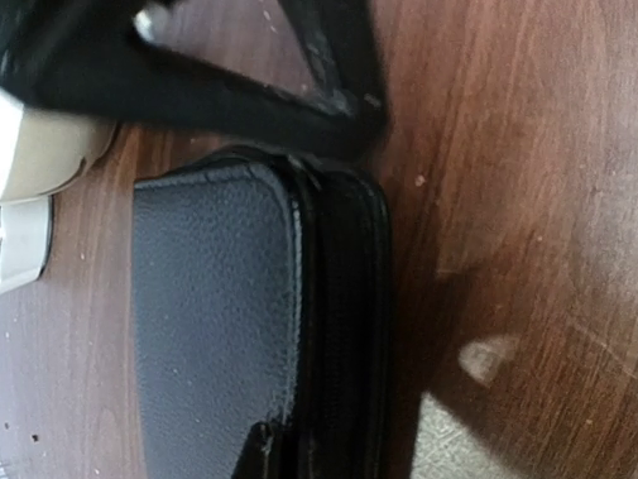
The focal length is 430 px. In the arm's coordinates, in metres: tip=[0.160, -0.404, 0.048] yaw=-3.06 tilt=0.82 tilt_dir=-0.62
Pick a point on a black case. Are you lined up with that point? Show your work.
Black case: pixel (263, 250)
Going straight down, the gripper lands at: (364, 401)
Offset right in the picture: about -0.009 m
Offset up in the picture: about 0.046 m
Picture right, in the arm's axes = (cos(yaw), sin(yaw)) = (cos(-3.06), sin(-3.06)) = (-0.997, -0.082)
Picture up, in the arm's axes = (-sin(yaw), cos(yaw)) = (0.082, -0.997)
Move = offset right * picture right + offset up * picture up = -0.009 * (-0.997, -0.082) + 0.046 * (0.082, -0.997) = (0.013, -0.045) m
Goal = tip + move = (0.160, -0.404) + (0.013, -0.045) = (0.173, -0.449) m
Distance to move = sqrt(0.013^2 + (-0.045)^2) = 0.047 m
Lined up (within 0.02 m)? 0.047 >= 0.02, so no
